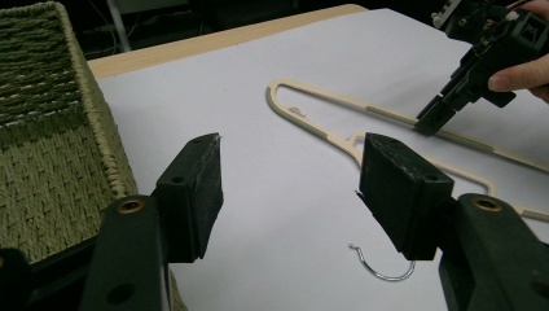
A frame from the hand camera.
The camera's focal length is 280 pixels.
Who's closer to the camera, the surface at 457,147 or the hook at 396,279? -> hook at 396,279
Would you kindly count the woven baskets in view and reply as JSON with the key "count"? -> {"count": 1}
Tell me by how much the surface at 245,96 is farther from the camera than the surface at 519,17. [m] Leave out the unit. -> 0.129
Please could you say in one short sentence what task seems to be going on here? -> Grippers seem to be handling a clothes hanger on a table.
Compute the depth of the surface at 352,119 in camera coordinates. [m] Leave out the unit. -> 0.365
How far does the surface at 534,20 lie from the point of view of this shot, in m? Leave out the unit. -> 0.250
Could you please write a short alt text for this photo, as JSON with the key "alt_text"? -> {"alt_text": "Black gripper jaws above a white surface with a beige clothes hanger lying on it"}
